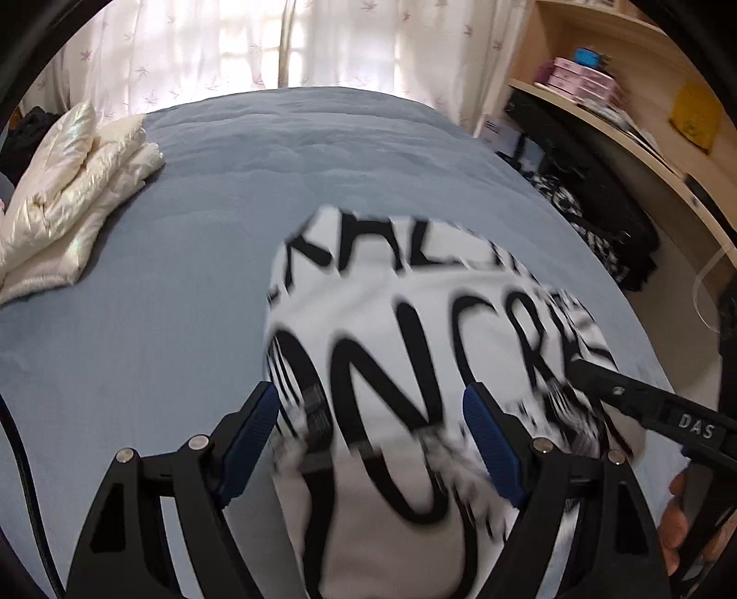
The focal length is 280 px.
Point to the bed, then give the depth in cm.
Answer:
(184, 277), 25.1 cm

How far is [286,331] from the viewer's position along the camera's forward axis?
0.188 meters

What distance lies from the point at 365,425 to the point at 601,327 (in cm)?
36.9

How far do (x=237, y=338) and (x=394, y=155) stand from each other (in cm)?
45.6

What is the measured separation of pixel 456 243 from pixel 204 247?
0.874 ft

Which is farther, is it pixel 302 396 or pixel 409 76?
pixel 409 76

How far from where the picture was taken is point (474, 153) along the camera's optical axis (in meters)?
0.613

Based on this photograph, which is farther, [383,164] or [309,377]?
[383,164]

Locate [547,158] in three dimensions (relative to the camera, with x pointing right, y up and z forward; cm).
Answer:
(67.3, 56.7, 78.4)

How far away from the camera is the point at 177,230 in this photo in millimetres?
294

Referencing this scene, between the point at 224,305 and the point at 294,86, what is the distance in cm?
113.3

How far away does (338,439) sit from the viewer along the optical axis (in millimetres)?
149

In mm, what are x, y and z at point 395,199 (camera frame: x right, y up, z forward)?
(43, 165, 395)

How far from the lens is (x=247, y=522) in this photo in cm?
13.9

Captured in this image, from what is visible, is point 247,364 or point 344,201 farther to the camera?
point 344,201

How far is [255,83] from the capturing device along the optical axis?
805mm

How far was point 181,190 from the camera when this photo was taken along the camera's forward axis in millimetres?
352

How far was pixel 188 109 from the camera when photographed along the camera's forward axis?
667 millimetres
